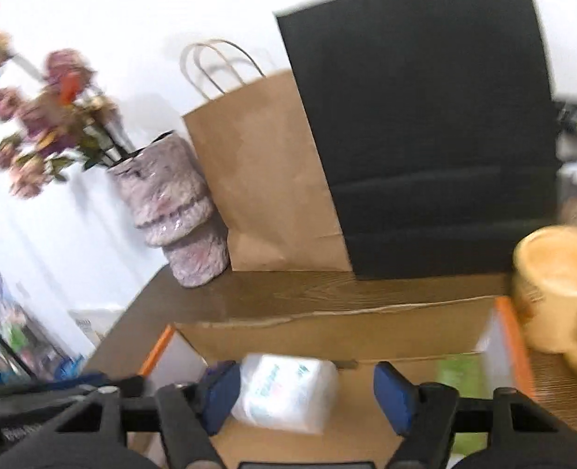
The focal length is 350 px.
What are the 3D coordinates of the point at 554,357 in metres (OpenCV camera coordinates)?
(0.235, 0.099, 0.224)

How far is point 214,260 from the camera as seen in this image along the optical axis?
0.556 meters

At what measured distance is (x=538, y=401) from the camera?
0.200 metres

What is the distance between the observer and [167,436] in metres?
0.062

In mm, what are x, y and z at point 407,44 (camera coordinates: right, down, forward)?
(104, -178, 271)

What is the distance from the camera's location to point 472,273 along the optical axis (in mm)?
359

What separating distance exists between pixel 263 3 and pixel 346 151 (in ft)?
0.780

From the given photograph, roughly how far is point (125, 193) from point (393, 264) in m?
0.388

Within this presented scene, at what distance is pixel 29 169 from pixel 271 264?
40.9cm

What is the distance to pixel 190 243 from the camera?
0.531 m

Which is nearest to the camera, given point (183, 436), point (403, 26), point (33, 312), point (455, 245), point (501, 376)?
point (183, 436)

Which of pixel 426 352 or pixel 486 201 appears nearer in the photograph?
pixel 426 352

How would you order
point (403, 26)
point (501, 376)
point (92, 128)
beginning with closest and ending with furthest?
point (501, 376), point (403, 26), point (92, 128)

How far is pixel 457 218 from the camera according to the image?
337mm

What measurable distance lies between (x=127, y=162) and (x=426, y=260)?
0.414 meters

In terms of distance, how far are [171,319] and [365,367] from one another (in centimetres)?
32.8

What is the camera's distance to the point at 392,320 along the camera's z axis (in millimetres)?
272

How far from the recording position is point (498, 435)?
0.181ft

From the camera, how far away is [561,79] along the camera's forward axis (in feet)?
0.965

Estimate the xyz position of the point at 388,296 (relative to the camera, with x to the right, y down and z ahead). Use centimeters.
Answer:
(11.6, 7.0, 38.5)

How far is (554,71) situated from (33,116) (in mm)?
634

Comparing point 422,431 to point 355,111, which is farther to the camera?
point 355,111

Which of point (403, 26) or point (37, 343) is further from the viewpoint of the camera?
point (37, 343)
